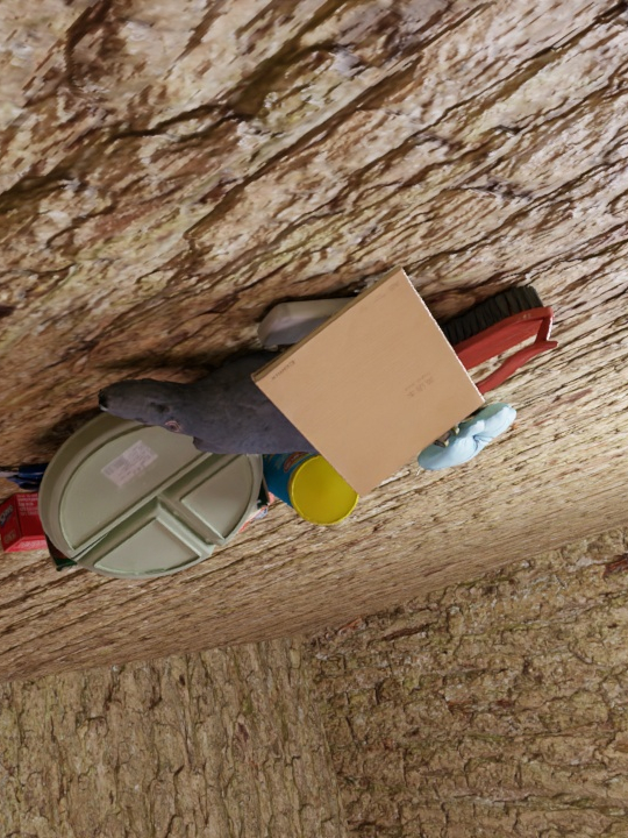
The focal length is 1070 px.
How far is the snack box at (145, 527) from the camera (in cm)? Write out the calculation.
Edges: (50, 553), (269, 497)
Real span ≈ 24.9 cm
Span in the image = sqrt((269 - 50)^2 + (553 - 497)^2) = 226 px
Distance from the camera = focal length * real span / span in the image = 1070 * 24.9 / 226 = 117.9 cm
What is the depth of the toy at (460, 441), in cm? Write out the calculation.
Edges: (425, 470), (513, 407)
Real span ≈ 13.9 cm
Span in the image = sqrt((513 - 425)^2 + (470 - 407)^2) = 108 px
Distance from the camera = focal length * real span / span in the image = 1070 * 13.9 / 108 = 137.7 cm
